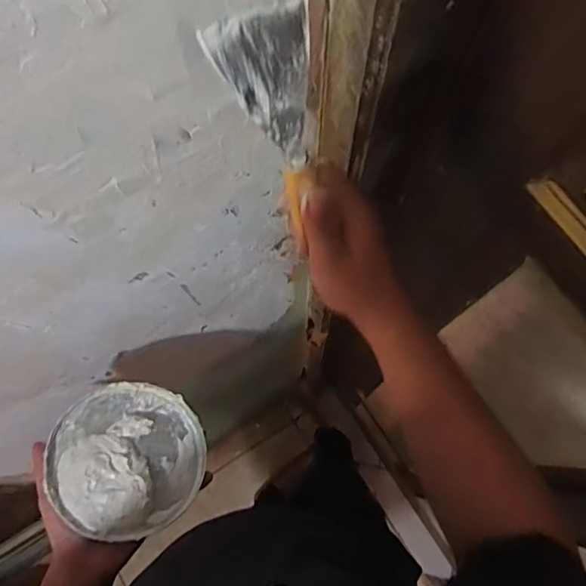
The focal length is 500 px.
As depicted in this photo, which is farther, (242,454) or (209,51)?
(242,454)

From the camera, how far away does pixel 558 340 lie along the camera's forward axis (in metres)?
0.460

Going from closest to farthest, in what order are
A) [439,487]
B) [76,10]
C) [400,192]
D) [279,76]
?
[76,10]
[279,76]
[439,487]
[400,192]

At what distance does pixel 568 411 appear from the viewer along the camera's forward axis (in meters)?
0.503

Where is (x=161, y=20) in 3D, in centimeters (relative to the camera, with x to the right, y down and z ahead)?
(-6.8, -14.3, 26.1)

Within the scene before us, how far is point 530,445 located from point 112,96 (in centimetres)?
58.1

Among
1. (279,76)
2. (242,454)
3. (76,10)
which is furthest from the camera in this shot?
(242,454)

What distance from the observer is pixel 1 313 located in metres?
0.402

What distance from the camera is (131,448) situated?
1.655ft

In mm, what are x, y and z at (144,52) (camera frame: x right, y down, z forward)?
(-81, -131, 273)

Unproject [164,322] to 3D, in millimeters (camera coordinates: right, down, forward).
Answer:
(-158, 37, 614)

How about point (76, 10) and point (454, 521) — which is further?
point (454, 521)

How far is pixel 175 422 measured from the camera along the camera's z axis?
54.3 centimetres

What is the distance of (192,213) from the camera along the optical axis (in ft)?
1.438

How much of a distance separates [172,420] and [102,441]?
75 mm

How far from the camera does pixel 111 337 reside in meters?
0.569

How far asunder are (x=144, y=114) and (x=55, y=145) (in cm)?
5.6

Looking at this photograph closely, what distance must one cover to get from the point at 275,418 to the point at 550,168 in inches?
64.62

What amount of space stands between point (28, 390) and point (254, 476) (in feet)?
4.557

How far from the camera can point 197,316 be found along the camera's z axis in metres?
0.662

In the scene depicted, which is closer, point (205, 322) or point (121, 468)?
point (121, 468)

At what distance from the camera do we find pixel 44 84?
0.256m

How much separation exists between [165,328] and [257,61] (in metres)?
0.428
